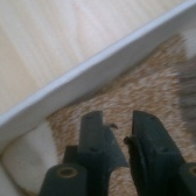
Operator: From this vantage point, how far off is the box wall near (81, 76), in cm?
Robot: Its depth is about 13.0 cm.
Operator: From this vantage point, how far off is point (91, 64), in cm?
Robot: Its depth is about 12.7 cm.
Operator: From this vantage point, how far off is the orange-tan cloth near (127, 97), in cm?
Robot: Its depth is about 15.1 cm.
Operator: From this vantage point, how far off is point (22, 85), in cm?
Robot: Its depth is about 23.3 cm.
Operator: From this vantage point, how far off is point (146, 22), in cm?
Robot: Its depth is about 24.2 cm.
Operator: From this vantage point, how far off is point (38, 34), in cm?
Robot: Its depth is about 24.2 cm.
